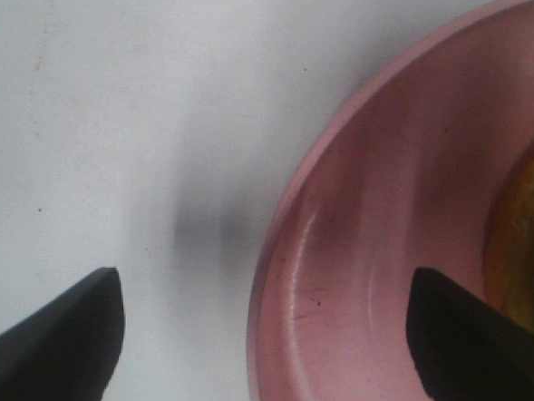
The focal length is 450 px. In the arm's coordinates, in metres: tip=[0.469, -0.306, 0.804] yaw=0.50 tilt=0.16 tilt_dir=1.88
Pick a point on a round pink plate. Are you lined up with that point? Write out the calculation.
Round pink plate: pixel (382, 256)
Going straight down, the gripper lands at: (258, 248)
Error right in the picture ≈ 0.042 m
Error up in the picture ≈ -0.002 m
Picture right, in the arm's axes = (cos(yaw), sin(yaw)) = (cos(0.50), sin(0.50)) = (0.878, 0.479)
Picture up, in the arm's axes = (-sin(yaw), cos(yaw)) = (-0.479, 0.878)
Move = error right × picture right + error up × picture up = 0.042 × (0.878, 0.479) + (-0.002) × (-0.479, 0.878) = (0.038, 0.018) m
Goal = tip + move = (0.469, -0.306) + (0.038, 0.018) = (0.507, -0.288) m
Distance to move = √(0.038² + 0.018²) = 0.042 m
Lined up (within 0.02 m)? 0.042 ≥ 0.02, so no
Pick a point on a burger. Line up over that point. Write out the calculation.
Burger: pixel (529, 238)
Going straight down, the gripper lands at: (258, 248)
Error right in the picture ≈ 0.087 m
Error up in the picture ≈ 0.008 m
Picture right, in the arm's axes = (cos(yaw), sin(yaw)) = (cos(0.50), sin(0.50)) = (0.878, 0.479)
Picture up, in the arm's axes = (-sin(yaw), cos(yaw)) = (-0.479, 0.878)
Move = error right × picture right + error up × picture up = 0.087 × (0.878, 0.479) + 0.008 × (-0.479, 0.878) = (0.073, 0.049) m
Goal = tip + move = (0.469, -0.306) + (0.073, 0.049) = (0.542, -0.257) m
Distance to move = √(0.073² + 0.049²) = 0.088 m
Already lined up (within 0.02 m)? 0.088 ≥ 0.02, so no
